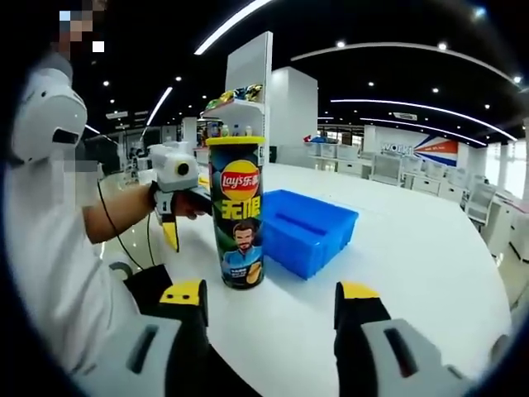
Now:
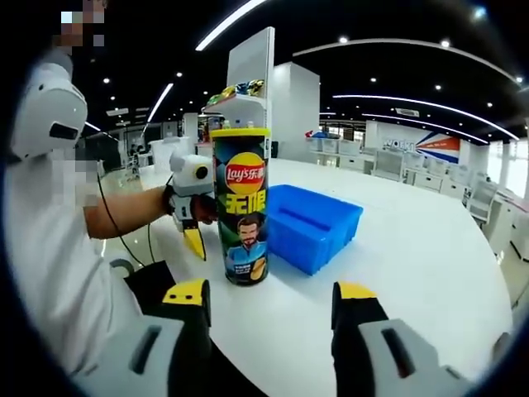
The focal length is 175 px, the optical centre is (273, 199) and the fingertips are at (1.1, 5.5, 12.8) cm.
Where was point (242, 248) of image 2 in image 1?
[238, 252]
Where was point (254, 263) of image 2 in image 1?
[250, 267]
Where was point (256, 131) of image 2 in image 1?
[251, 138]
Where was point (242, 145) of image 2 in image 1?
[236, 153]
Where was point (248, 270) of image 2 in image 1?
[244, 273]
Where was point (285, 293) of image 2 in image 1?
[281, 297]
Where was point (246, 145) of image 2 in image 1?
[240, 153]
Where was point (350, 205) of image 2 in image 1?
[345, 210]
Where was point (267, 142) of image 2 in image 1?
[261, 150]
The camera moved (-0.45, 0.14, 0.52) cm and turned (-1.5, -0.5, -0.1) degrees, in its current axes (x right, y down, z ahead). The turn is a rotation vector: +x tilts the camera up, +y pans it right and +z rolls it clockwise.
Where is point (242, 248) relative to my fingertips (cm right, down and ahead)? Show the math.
Same point in image 1: (238, 252)
Lens distortion: small
Corrected for the turn = (238, 252) rotated by (1.5, 0.5, 0.1) degrees = (240, 247)
Disparity in x = 240 − 242 = -2 px, too small to triangulate
Depth ≈ 20.5 cm
Right of the camera ≈ -3.8 cm
Down from the camera ≈ 6.0 cm
Offset = (right, down, depth) − fingertips = (-3.8, 6.0, 20.5) − (1.1, 5.5, 12.8) = (-4.9, 0.5, 7.7) cm
Between the fingers? no
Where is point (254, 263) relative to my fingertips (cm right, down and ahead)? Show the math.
Same point in image 1: (250, 267)
Lens distortion: small
Corrected for the turn = (250, 267) rotated by (1.5, 0.5, 0.1) degrees = (252, 262)
Disparity in x = 252 − 254 = -2 px, too small to triangulate
Depth ≈ 21.8 cm
Right of the camera ≈ -2.4 cm
Down from the camera ≈ 8.5 cm
Offset = (right, down, depth) − fingertips = (-2.4, 8.5, 21.8) − (1.1, 5.5, 12.8) = (-3.5, 3.0, 9.0) cm
Between the fingers? no
